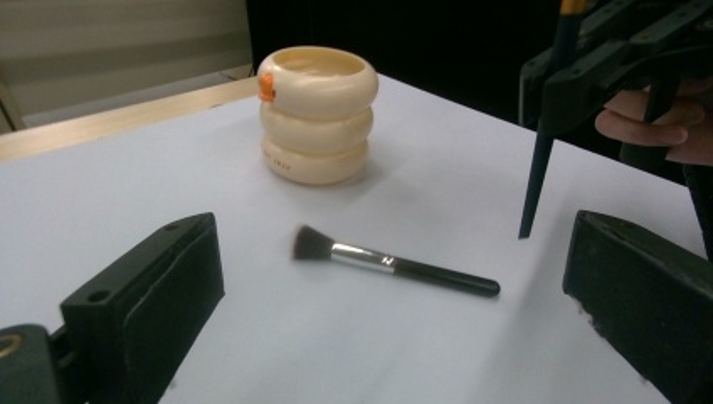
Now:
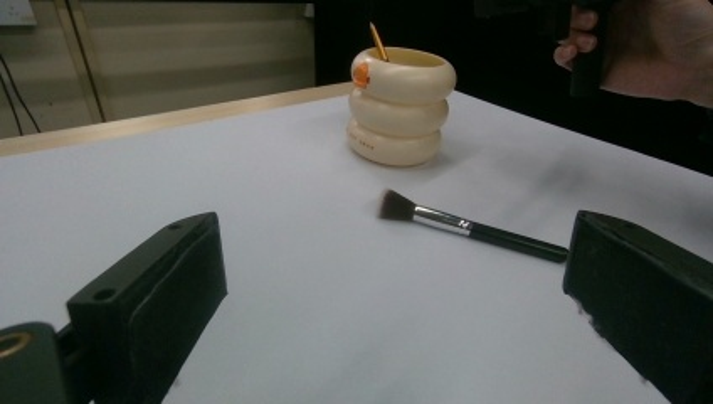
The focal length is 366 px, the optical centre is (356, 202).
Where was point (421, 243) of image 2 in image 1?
[339, 289]
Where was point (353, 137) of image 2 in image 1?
[268, 155]
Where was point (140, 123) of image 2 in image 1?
[13, 141]
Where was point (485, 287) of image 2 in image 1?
[407, 342]
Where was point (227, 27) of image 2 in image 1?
[149, 0]
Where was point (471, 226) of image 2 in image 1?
[395, 262]
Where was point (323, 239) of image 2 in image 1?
[224, 297]
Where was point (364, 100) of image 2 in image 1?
[274, 113]
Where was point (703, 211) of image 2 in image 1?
[632, 213]
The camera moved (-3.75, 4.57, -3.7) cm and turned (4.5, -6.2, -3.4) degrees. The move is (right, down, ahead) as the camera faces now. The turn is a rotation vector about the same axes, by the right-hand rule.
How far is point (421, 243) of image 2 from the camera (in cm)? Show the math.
Same point in image 1: (339, 289)
Lens distortion: small
With the camera's turn undone = (339, 289) rotated by (-4.5, 6.2, 3.4) degrees = (373, 320)
Disparity in y = 320 - 243 = 77 px
Pixels from centre = 320 - 202 = 118 px
Depth = (focal length * move down - pixels from centre * move ahead) / disparity = (366 * 4.57 - 118 * (-3.7)) / 77 = (1672.62 - (-436.6)) / 77 = 2109.22 / 77 = 27.4 cm
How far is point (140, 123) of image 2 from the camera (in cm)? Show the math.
Same point in image 1: (13, 141)
Lens distortion: small
With the camera's turn undone = (13, 141) rotated by (-4.5, 6.2, 3.4) degrees = (87, 157)
Disparity in x = 87 - 140 = -53 px
Pixels from centre = 87 - 356 = -269 px
Depth = (focal length * move right - pixels from centre * move ahead) / disparity = (366 * (-3.75) - (-269) * (-3.7)) / (-53) = (-1372.5 - 995.3) / (-53) = -2367.8 / (-53) = 44.7 cm
